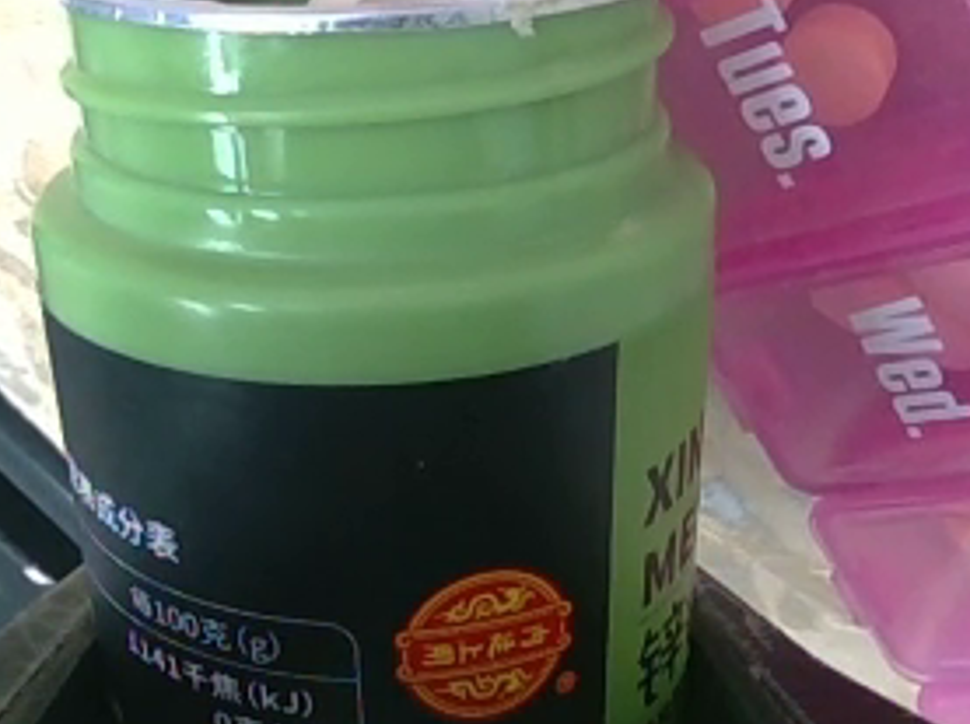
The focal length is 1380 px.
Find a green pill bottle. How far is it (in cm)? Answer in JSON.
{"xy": [372, 253], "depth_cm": 8.1}
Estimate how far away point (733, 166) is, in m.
0.117
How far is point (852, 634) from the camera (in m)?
0.185
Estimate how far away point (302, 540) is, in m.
0.087
